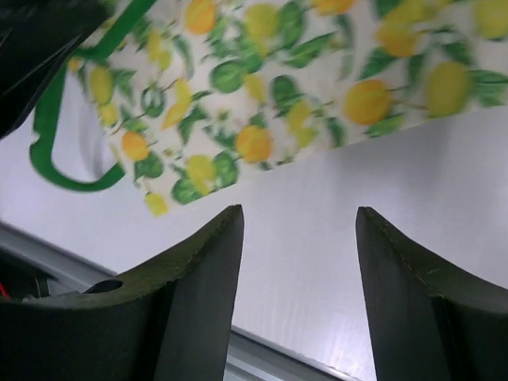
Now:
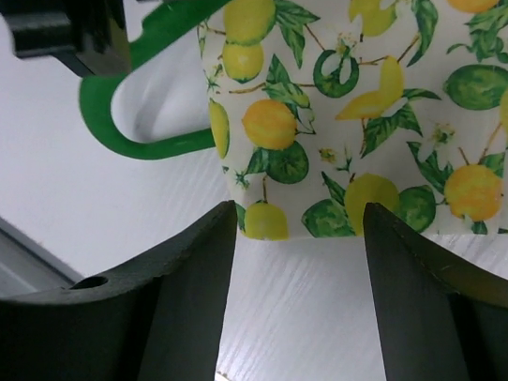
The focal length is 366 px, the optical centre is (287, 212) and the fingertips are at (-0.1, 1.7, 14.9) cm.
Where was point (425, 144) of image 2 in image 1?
[215, 125]
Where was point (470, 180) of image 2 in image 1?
[249, 136]
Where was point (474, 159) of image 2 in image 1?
[244, 122]
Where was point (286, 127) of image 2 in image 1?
[142, 144]
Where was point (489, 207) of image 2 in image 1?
[266, 150]
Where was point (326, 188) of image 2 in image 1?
[176, 172]
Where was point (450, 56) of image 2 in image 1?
[205, 64]
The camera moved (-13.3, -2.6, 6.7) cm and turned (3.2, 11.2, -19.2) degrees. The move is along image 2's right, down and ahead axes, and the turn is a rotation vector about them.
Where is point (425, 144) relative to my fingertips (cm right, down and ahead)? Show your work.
Same point in image 1: (215, 125)
Lens distortion: small
Corrected for the turn = (215, 125) rotated by (-3.2, -11.2, 19.2) degrees = (171, 111)
Shift in x = 171 − 425 = -254 px
Pixels from centre = 171 − 287 = -116 px
Depth = (focal length × move right − pixels from centre × move ahead) / shift = (366 × (-13.3) − (-116) × 6.7) / (-254) = (-4867.8 − (-777.2)) / (-254) = -4090.6 / (-254) = 16.1 cm
Right of the camera = (x − centre x) × depth / focal length = (425 − 287) × 16.1 / 366 = 6.1 cm
Down from the camera = (y − centre y) × depth / focal length = (144 − 212) × 16.1 / 366 = -3.0 cm
Offset = (right, down, depth) − fingertips = (6.1, -3.0, 16.1) − (-0.1, 1.7, 14.9) = (6.2, -4.7, 1.2) cm
Would closing now pinch that exact spot? no
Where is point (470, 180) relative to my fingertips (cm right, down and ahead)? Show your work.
Same point in image 1: (249, 136)
Lens distortion: small
Corrected for the turn = (249, 136) rotated by (-3.2, -11.2, 19.2) degrees = (201, 134)
Shift in x = 201 − 470 = -269 px
Pixels from centre = 201 − 287 = -86 px
Depth = (focal length × move right − pixels from centre × move ahead) / shift = (366 × (-13.3) − (-86) × 6.7) / (-269) = (-4867.8 − (-576.2)) / (-269) = -4291.6 / (-269) = 16.0 cm
Right of the camera ≈ 8.3 cm
Down from the camera ≈ -1.4 cm
Offset = (right, down, depth) − fingertips = (8.3, -1.4, 16.0) − (-0.1, 1.7, 14.9) = (8.4, -3.1, 1.1) cm
Would closing now pinch that exact spot? no
